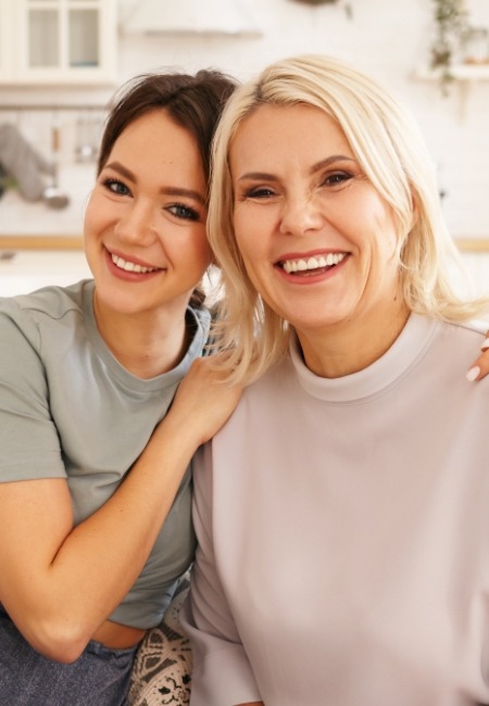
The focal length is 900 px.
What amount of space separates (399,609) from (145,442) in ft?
1.61

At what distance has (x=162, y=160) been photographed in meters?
1.44

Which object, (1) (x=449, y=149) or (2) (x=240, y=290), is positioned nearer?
(2) (x=240, y=290)

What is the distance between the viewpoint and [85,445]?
1400 mm

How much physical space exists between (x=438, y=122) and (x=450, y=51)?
355 millimetres

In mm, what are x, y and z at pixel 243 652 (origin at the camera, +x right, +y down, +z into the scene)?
(-1, 484, 1453)

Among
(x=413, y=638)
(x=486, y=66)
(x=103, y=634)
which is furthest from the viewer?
(x=486, y=66)

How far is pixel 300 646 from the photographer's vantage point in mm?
1297

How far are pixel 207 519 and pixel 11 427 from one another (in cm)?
37

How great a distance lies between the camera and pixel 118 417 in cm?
145

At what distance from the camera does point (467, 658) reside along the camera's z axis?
1183 millimetres

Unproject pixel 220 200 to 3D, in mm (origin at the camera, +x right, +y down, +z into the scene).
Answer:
(-39, -241, 1418)

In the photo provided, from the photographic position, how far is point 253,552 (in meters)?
1.37

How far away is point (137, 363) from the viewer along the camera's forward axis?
153cm

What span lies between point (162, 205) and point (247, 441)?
41 cm

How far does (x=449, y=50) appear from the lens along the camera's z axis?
4430 millimetres

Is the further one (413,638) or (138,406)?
(138,406)

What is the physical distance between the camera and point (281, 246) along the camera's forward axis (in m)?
1.30

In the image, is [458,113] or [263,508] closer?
[263,508]

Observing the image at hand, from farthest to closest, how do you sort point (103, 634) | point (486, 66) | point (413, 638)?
point (486, 66)
point (103, 634)
point (413, 638)

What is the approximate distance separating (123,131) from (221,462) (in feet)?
1.89

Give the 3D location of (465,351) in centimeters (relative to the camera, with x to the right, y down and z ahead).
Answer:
(32, 0, 130)

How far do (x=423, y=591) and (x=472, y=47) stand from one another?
3.83 metres
